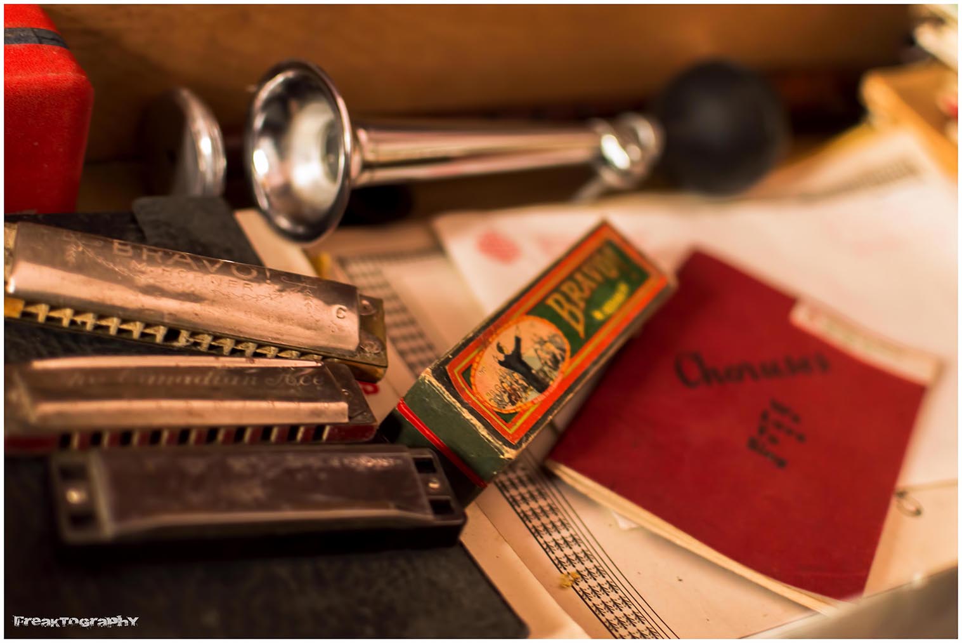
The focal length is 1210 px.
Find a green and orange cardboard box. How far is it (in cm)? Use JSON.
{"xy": [529, 358], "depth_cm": 36.9}
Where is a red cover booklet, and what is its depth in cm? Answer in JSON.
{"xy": [753, 431], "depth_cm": 42.7}
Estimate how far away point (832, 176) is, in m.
0.590
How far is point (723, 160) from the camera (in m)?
0.532
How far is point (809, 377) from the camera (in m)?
0.456
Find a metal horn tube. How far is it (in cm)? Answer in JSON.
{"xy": [409, 150], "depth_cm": 43.9}
